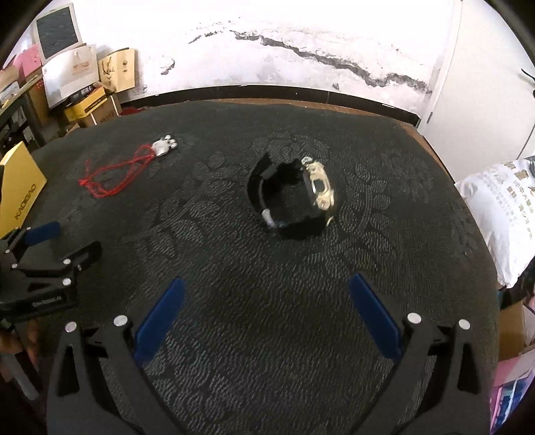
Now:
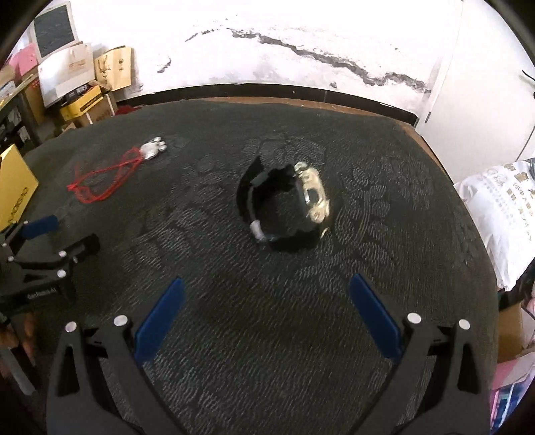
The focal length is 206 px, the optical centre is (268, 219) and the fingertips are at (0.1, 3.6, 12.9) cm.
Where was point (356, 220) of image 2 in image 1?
[359, 212]
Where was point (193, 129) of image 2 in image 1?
[200, 129]
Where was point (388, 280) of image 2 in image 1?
[390, 268]
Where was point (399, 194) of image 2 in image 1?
[399, 189]
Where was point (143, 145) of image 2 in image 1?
[154, 142]
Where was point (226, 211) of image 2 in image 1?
[237, 203]
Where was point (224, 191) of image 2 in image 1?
[234, 185]
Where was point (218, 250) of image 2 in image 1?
[230, 238]
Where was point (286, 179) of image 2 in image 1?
[293, 172]
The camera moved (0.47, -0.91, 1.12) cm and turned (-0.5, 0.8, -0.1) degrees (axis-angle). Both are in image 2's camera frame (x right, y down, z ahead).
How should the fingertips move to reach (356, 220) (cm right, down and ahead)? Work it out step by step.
Same point in image 1: (359, 212)
Lens distortion: small
Corrected for the turn = (359, 212) rotated by (0.5, -0.8, 0.1) degrees = (356, 210)
Shift in y = 210 − 220 = -10 px
Pixels from centre = 210 − 219 = -9 px
Depth = (focal length × move down − pixels from centre × move ahead) / shift = (206 × (-0.91) − (-9) × 1.12) / (-10) = (-187.46 − (-10.08)) / (-10) = -177.38 / (-10) = 17.7 cm
Right of the camera ≈ 8.1 cm
Down from the camera ≈ 0.1 cm
Offset = (right, down, depth) − fingertips = (8.1, 0.1, 17.7) − (0.1, 3.6, 12.9) = (8.0, -3.5, 4.8) cm
Is that point where the fingertips would close? no
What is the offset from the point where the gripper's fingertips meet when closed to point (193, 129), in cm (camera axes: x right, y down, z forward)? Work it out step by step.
Same point in image 1: (200, 129)
Lens distortion: too large to triangulate
Estimated depth ≈ 24.4 cm
Right of the camera ≈ -10.1 cm
Down from the camera ≈ -12.0 cm
Offset = (right, down, depth) − fingertips = (-10.1, -12.0, 24.4) − (0.1, 3.6, 12.9) = (-10.2, -15.6, 11.5) cm
Is that point where the fingertips would close? no
